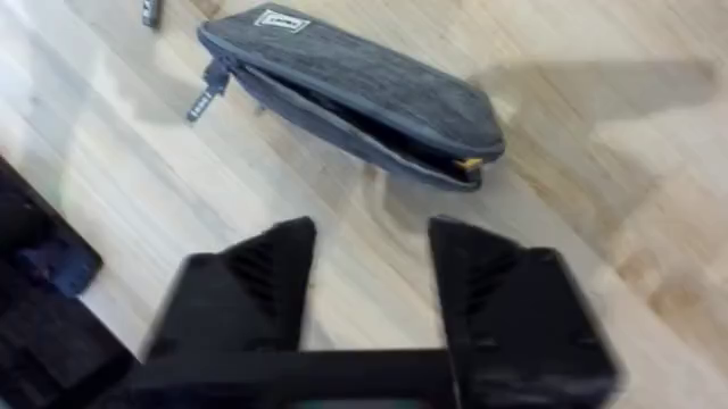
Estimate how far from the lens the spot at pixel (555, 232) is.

About 33.6cm.

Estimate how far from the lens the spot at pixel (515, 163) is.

About 33.1cm.

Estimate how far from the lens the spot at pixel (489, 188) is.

About 34.1cm.

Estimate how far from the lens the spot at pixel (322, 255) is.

About 39.5cm.

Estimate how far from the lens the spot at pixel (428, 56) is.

About 32.9cm.

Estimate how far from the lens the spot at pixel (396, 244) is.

About 37.4cm.

